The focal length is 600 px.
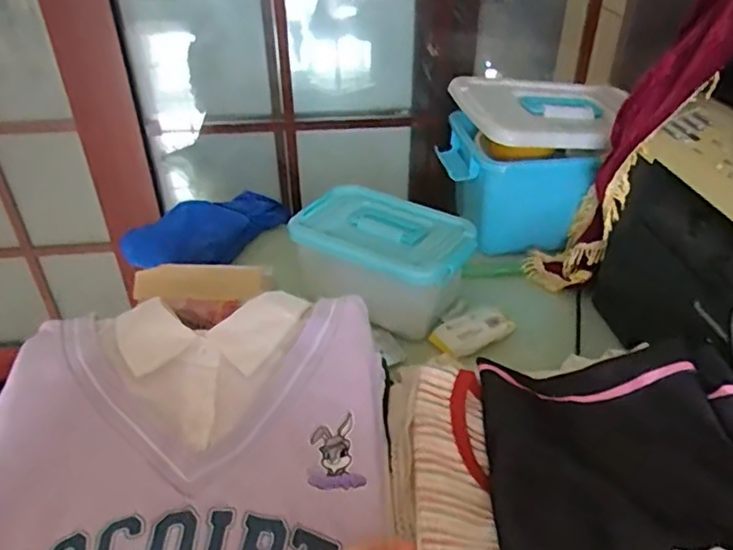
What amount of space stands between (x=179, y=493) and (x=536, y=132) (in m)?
0.553

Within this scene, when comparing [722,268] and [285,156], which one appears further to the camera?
[285,156]

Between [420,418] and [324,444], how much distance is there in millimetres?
83

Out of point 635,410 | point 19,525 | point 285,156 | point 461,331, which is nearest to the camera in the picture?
point 19,525

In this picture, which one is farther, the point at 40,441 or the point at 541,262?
the point at 541,262

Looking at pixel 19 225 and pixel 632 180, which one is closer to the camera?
pixel 632 180

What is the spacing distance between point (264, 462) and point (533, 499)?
194 millimetres

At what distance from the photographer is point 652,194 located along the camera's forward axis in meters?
0.587

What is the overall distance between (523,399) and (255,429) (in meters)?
0.229

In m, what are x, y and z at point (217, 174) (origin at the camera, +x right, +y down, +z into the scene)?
(-0.284, -0.191, 1.142)

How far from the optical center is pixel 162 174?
1021mm

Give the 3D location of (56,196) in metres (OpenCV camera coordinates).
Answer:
(-0.506, -0.128, 0.980)

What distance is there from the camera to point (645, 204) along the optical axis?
59.6 cm

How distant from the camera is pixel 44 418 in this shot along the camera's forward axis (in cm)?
44.3

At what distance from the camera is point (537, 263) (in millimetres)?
779

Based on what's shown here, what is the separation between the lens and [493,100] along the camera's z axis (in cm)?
78.2

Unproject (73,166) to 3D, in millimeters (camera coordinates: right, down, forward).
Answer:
(-457, -169, 936)

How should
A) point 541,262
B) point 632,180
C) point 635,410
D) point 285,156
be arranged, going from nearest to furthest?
point 635,410, point 632,180, point 541,262, point 285,156

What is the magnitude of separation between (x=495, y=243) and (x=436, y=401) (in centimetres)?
35.9

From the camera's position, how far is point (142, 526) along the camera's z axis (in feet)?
1.261

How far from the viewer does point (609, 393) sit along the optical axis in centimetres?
51.0

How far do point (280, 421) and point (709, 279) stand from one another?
1.275 ft

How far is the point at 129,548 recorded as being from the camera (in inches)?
14.60
